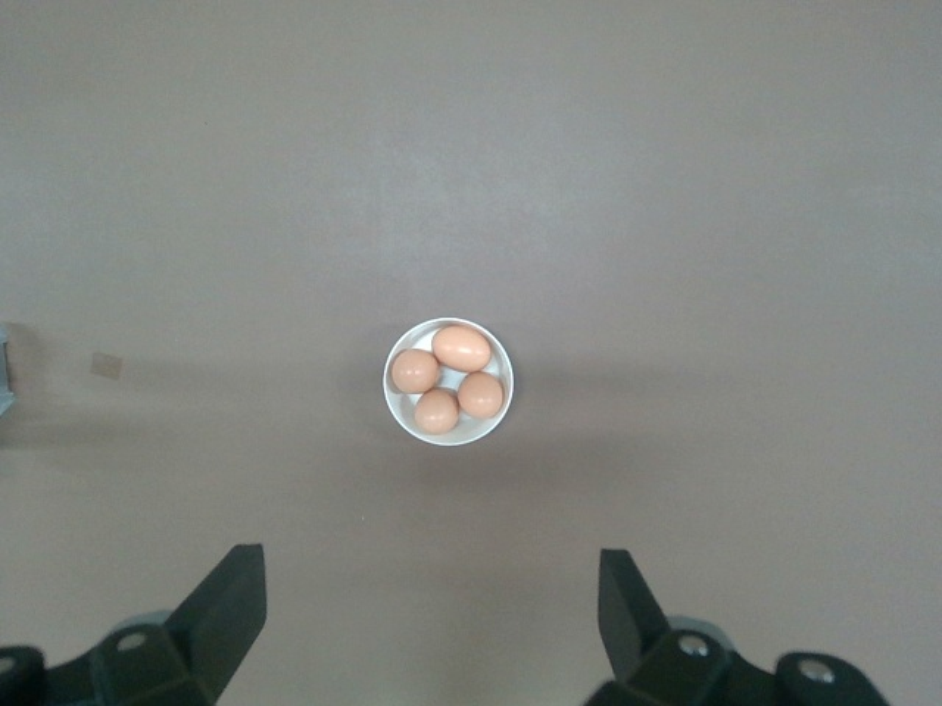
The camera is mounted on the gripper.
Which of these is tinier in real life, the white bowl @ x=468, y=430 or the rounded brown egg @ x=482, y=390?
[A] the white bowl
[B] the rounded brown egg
B
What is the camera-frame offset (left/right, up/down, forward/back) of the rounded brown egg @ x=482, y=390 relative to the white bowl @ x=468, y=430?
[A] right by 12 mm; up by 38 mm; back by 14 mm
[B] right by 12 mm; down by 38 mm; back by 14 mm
A
